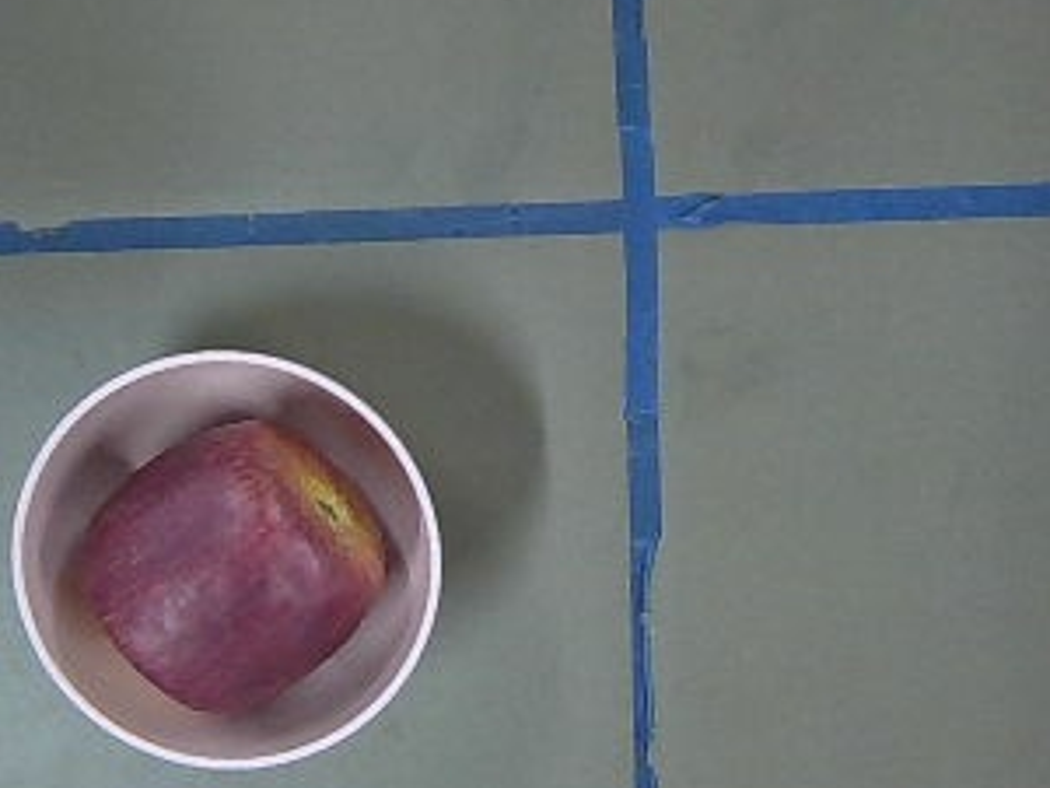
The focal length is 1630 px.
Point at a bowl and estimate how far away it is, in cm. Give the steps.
Location: (187, 394)
Endpoints: (12, 560), (439, 560)
Apparent size = 439 − 12 = 427 px
Physical size ≈ 12.2 cm
Depth = focal length × physical size / apparent size = 1630 × 12.2 / 427 = 46.6 cm
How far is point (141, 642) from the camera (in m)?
0.460
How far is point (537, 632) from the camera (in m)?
0.512
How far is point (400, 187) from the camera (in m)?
0.498
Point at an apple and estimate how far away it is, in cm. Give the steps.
Location: (232, 558)
Endpoints: (132, 664), (330, 466)
Apparent size = √((330 − 132)² + (664 − 466)²) = 280 px
Physical size ≈ 7.8 cm
Depth = focal length × physical size / apparent size = 1630 × 7.8 / 280 = 45.4 cm
